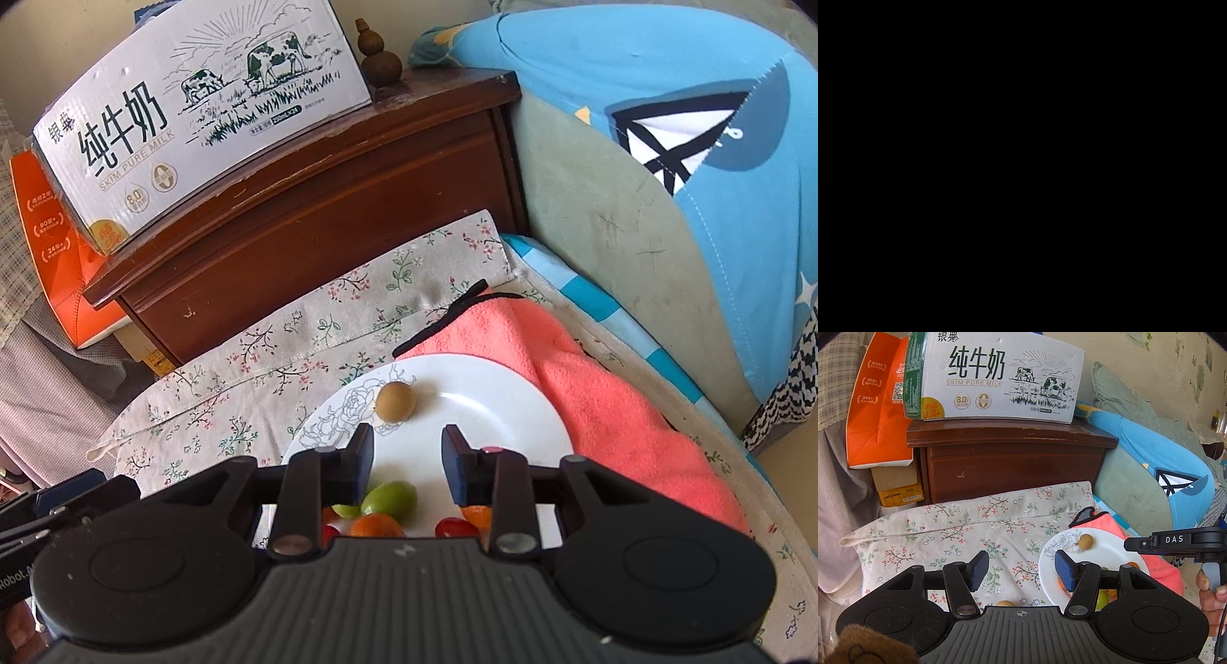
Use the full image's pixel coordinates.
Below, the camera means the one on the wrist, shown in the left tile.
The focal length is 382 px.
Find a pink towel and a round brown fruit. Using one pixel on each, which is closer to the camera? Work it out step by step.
Pink towel: at (589, 389), depth ~ 21.5 cm
Round brown fruit: at (394, 402), depth ~ 25.2 cm
Compare the depths: 21.5 < 25.2
Answer: pink towel
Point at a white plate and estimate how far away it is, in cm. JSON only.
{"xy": [486, 403], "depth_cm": 24.1}
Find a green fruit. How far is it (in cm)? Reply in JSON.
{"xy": [390, 498], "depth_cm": 20.4}
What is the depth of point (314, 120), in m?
0.32
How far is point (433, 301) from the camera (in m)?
0.36
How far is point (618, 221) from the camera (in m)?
0.24
